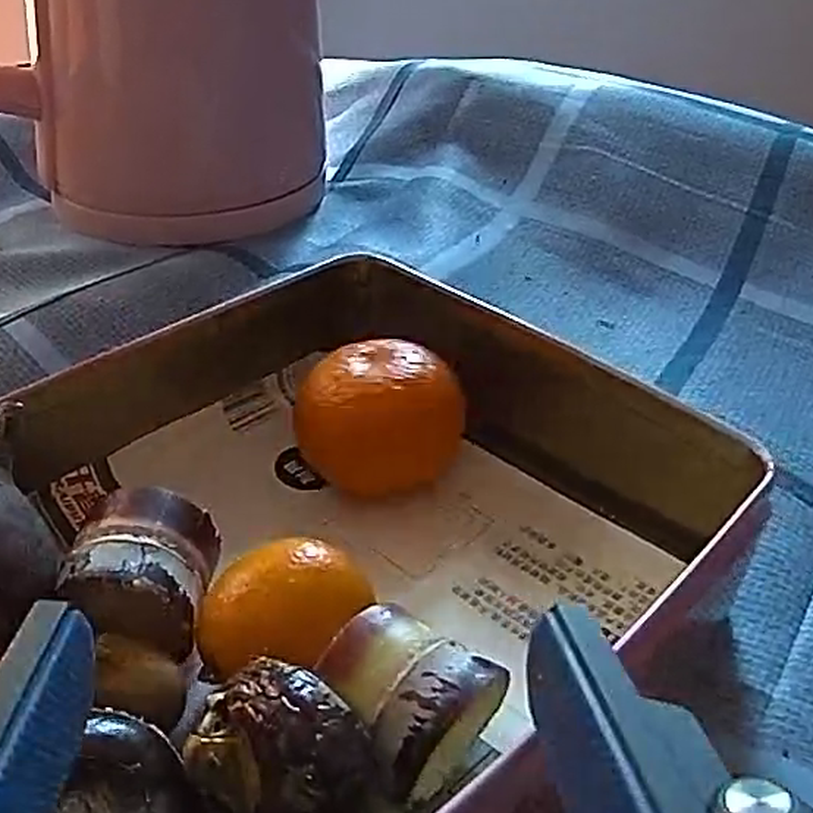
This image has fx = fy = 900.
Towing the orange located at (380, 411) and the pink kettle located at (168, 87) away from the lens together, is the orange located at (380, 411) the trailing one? yes
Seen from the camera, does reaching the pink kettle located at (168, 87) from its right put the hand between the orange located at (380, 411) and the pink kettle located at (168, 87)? yes
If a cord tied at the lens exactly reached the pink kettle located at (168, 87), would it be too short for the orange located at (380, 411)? no
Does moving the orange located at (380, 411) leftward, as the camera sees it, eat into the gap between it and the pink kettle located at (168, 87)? yes
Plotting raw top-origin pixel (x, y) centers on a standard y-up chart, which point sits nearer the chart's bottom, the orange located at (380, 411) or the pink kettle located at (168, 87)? the pink kettle
